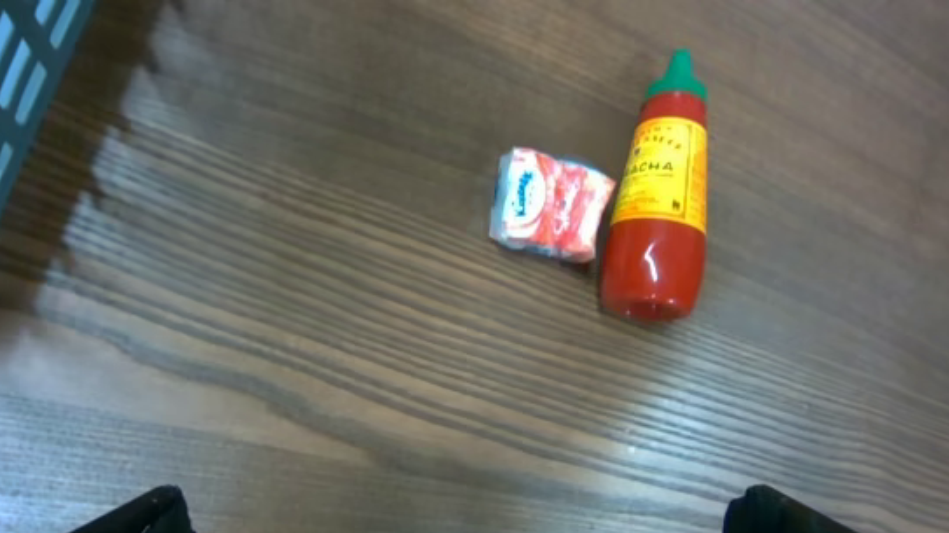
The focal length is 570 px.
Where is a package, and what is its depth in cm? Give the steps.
Pixel: (554, 193)
Opposite edges: (497, 192), (599, 219)
Apparent span = √((599 − 497)² + (219 − 192)²) = 106 px
Actual span ≈ 6.4 cm
Distance from the camera = focal length × actual span / apparent span = 570 × 6.4 / 106 = 34.4 cm
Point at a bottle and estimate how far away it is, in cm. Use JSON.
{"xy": [654, 252], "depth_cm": 33.4}
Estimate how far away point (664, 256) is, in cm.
33.2
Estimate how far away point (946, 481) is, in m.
0.487
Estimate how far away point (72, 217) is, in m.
0.284
